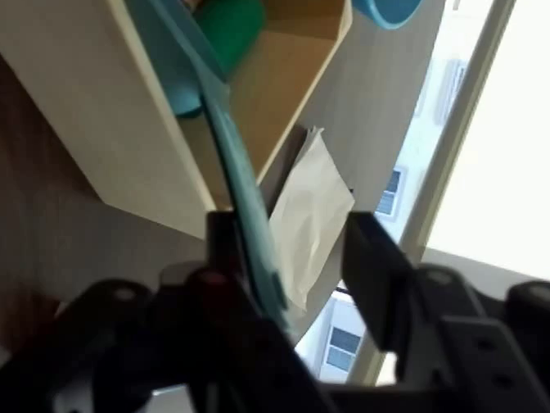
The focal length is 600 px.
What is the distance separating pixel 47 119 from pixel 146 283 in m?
0.12

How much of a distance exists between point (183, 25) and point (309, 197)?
29.2 cm

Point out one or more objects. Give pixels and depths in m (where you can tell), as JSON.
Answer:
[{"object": "wooden box", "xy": [78, 53], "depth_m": 0.162}, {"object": "handle", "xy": [240, 168]}]

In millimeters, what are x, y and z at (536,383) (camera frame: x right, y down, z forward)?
(38, 26, 97)

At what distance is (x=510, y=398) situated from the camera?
0.09 metres

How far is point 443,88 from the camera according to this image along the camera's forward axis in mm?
1243

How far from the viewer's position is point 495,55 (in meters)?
1.20

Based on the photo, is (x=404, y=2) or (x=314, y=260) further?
(x=314, y=260)

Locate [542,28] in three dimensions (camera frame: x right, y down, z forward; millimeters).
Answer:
(496, -338, 1217)

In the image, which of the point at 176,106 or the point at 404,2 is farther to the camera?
the point at 404,2

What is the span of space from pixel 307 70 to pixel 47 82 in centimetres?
12.4

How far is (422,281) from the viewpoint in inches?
5.33

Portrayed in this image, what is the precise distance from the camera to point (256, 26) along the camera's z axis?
0.889 feet

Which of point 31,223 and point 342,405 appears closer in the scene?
point 342,405

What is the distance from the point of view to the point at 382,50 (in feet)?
1.84

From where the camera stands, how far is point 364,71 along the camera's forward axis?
529mm

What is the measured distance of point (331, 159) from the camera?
515 millimetres

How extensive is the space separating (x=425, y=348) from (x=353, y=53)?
396mm
